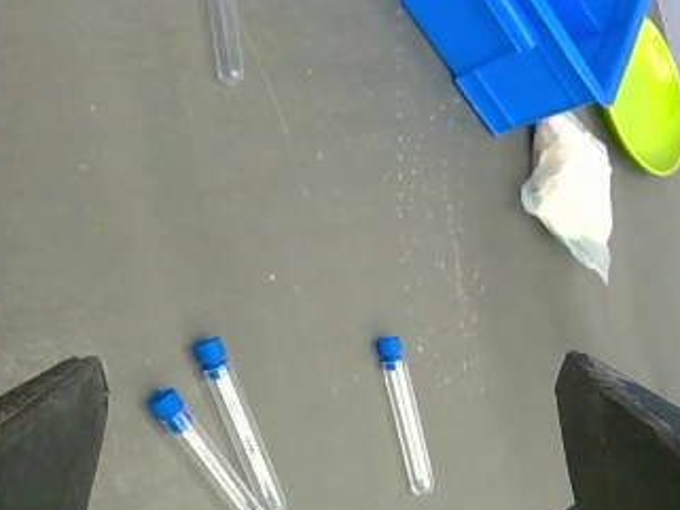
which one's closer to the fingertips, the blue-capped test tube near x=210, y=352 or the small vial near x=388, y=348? the blue-capped test tube
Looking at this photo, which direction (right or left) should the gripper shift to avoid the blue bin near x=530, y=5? left
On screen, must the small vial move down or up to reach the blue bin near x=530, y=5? up
